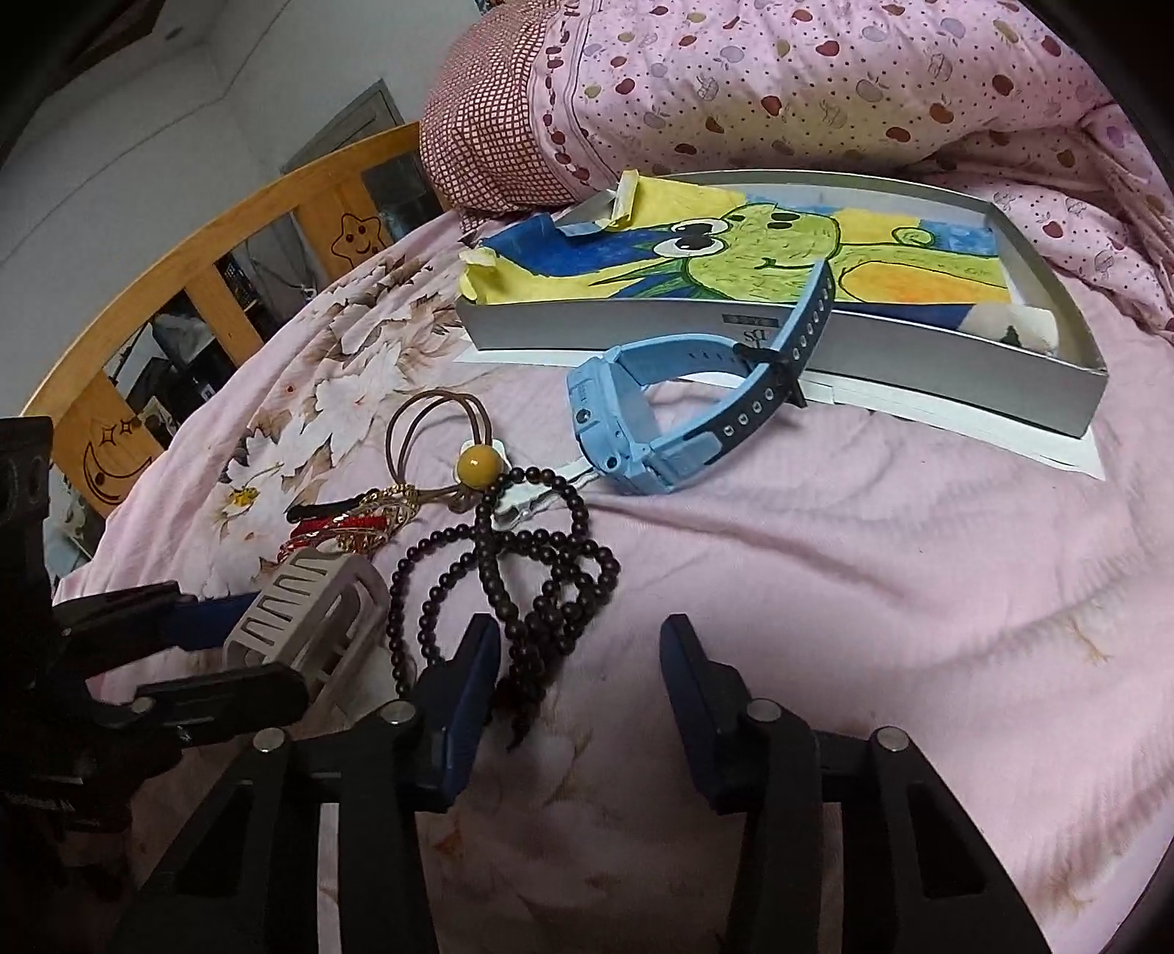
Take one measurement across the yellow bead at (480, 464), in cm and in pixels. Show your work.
Physical size ≈ 1.8 cm
Edges: (462, 483), (495, 450)
Size in the image = √((495 − 462)² + (483 − 450)²) = 47 px
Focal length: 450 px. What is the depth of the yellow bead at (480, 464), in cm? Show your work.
Distance from the camera = focal length × physical size ÷ size in the image = 450 × 1.8 ÷ 47 = 17.2 cm
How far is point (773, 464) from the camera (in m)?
0.142
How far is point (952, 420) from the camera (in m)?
0.126
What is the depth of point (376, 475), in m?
0.210
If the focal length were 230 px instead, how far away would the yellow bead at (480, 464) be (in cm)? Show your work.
Distance from the camera = focal length × physical size ÷ size in the image = 230 × 1.8 ÷ 47 = 8.8 cm
